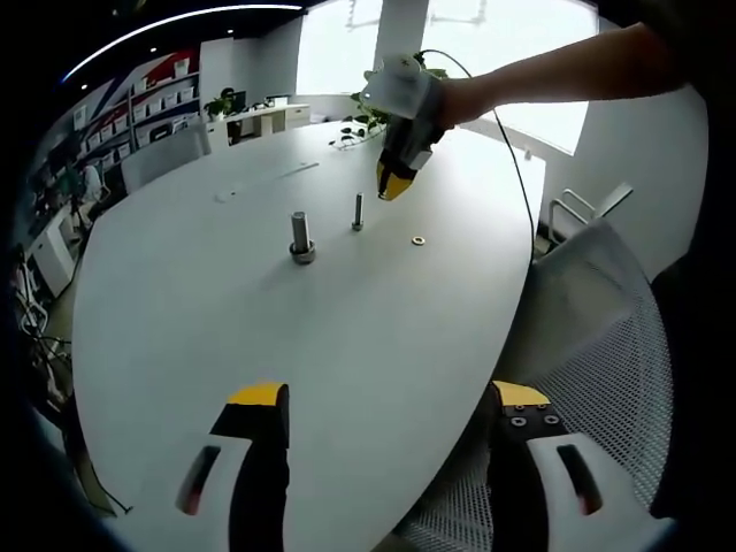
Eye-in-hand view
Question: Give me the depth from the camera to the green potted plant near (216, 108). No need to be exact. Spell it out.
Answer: one thousand nine hundred millimetres

